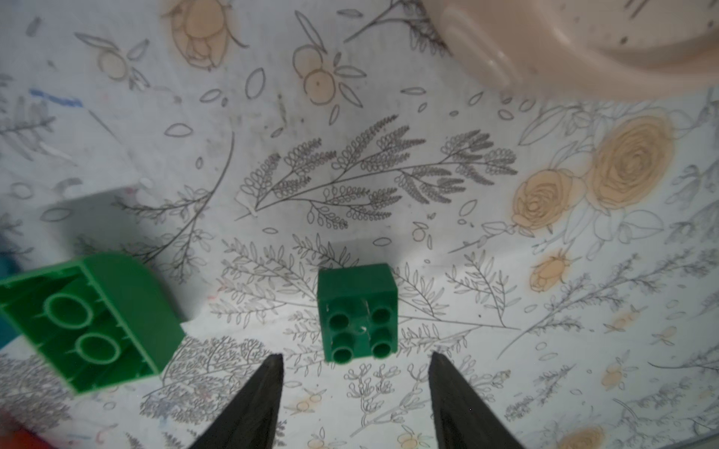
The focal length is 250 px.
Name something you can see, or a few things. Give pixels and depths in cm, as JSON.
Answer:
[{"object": "green oblong brick", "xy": [90, 322], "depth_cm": 8.6}, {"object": "dark green square brick", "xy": [358, 313], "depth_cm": 9.7}]

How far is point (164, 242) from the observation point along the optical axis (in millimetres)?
100

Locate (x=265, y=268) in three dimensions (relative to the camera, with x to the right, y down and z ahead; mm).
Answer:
(-39, 18, 109)

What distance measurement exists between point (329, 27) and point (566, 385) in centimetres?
22.9

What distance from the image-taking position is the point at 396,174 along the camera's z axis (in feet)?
0.332

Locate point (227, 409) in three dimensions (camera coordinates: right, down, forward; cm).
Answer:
(-3.4, 4.6, 6.7)

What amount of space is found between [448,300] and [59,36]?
17.0cm

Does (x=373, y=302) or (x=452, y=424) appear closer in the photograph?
(x=452, y=424)

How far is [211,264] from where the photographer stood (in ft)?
0.347

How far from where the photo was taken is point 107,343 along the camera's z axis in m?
0.092

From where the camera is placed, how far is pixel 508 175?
0.351 ft

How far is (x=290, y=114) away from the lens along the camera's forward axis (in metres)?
0.089

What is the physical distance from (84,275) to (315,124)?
0.304 feet

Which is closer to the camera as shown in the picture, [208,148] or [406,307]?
[208,148]

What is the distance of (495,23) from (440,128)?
1.46 inches

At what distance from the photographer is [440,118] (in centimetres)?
9.6

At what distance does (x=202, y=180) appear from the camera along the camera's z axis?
0.094m

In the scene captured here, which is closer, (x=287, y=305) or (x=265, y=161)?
(x=265, y=161)
